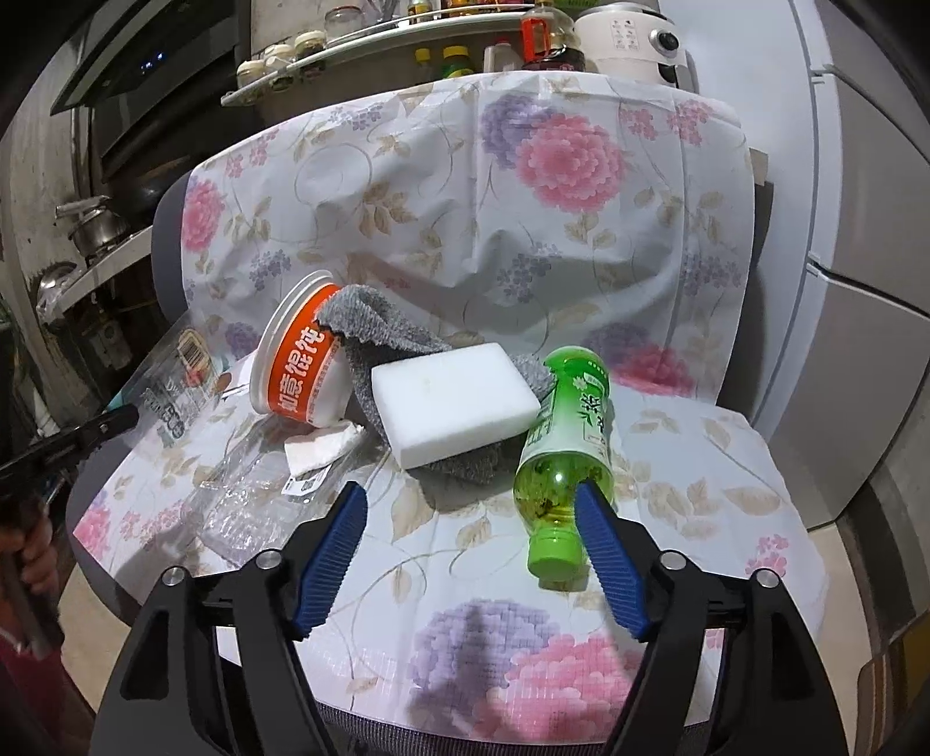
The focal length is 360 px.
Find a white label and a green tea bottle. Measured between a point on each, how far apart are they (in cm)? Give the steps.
White label: pixel (298, 487), depth ≈ 26.0 cm
Green tea bottle: pixel (567, 450), depth ≈ 21.0 cm
Difference across the image ≈ 20.0 cm
Depth difference = 26.0 - 21.0 = 5.0 cm
Total distance = sqrt(difference across the image^2 + depth difference^2) = sqrt(20.0^2 + 5.0^2) = 20.6 cm
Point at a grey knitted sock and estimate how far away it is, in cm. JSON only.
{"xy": [376, 332], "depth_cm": 23.5}
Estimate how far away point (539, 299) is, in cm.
36.3
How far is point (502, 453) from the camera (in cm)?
27.1
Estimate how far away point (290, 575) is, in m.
0.068
